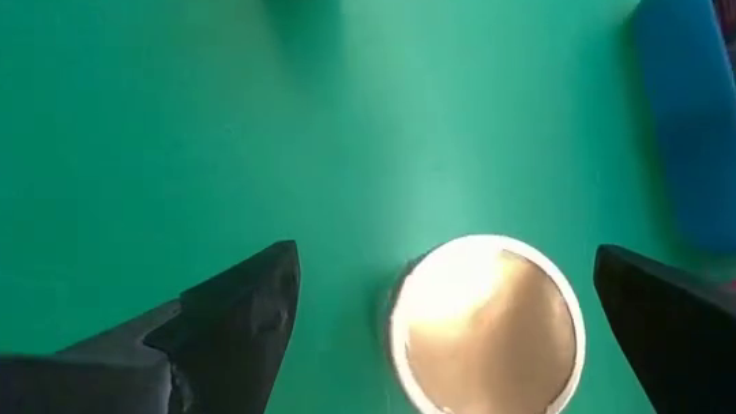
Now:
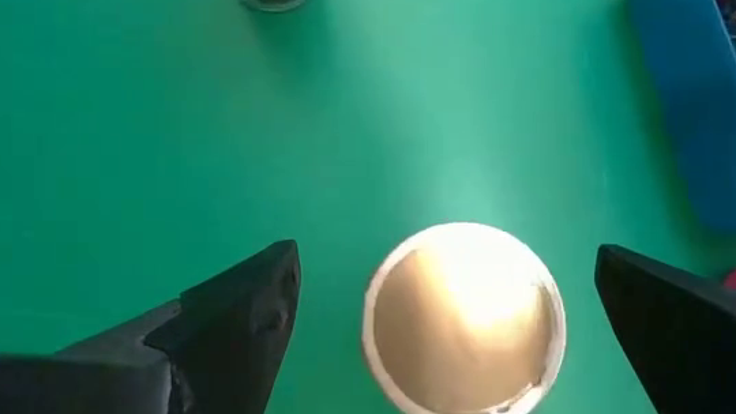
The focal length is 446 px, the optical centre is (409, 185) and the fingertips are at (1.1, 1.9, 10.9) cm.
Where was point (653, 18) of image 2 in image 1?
[657, 41]
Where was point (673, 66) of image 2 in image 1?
[672, 89]
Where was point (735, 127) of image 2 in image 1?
[727, 153]
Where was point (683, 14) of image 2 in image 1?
[688, 41]
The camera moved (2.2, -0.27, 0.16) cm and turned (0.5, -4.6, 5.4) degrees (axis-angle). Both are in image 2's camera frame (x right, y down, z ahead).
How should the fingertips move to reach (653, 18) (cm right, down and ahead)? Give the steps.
Match in image 1: (657, 41)
Lens distortion: small
Without the rotation = (657, 41) rotated by (-0.5, 4.6, -5.4) degrees = (690, 13)
Shift in x = 690 - 653 = 37 px
Pixels from centre = 690 - 409 = 281 px
Depth = (focal length × move right - pixels from centre × move ahead) / shift = (446 × 2.2 - 281 × 0.16) / 37 = (981.2 - 44.96) / 37 = 936.24 / 37 = 25.3 cm
Right of the camera ≈ 14.0 cm
Down from the camera ≈ -9.6 cm
From the fingertips = (right, down, depth) - fingertips = (14.0, -9.6, 25.3) - (1.1, 1.9, 10.9) = (12.9, -11.5, 14.4) cm
Between the fingers? no
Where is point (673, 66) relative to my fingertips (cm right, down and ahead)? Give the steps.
Match in image 1: (672, 89)
Lens distortion: small
Without the rotation = (672, 89) rotated by (-0.5, 4.6, -5.4) degrees = (711, 61)
Shift in x = 711 - 673 = 38 px
Pixels from centre = 711 - 409 = 302 px
Depth = (focal length × move right - pixels from centre × move ahead) / shift = (446 × 2.2 - 302 × 0.16) / 38 = (981.2 - 48.32) / 38 = 932.88 / 38 = 24.5 cm
Right of the camera ≈ 14.6 cm
Down from the camera ≈ -6.7 cm
From the fingertips = (right, down, depth) - fingertips = (14.6, -6.7, 24.5) - (1.1, 1.9, 10.9) = (13.5, -8.6, 13.6) cm
Between the fingers? no
